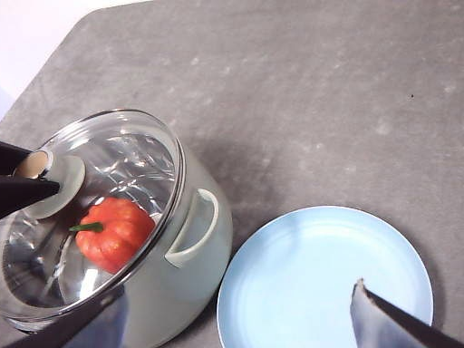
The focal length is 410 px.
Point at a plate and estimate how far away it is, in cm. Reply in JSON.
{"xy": [285, 331], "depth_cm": 39.9}
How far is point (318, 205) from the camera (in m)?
0.462
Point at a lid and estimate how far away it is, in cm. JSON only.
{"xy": [34, 275], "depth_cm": 43.6}
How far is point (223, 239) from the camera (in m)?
0.418
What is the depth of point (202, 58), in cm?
70.1
